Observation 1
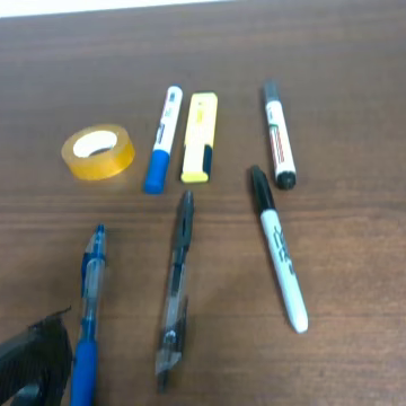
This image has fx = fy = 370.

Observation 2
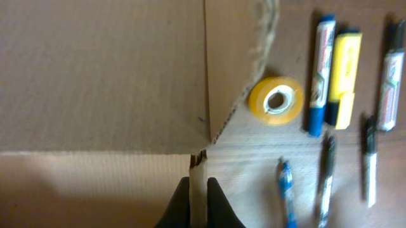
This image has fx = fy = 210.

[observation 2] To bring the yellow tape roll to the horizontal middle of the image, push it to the left.
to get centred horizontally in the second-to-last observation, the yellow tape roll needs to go right.
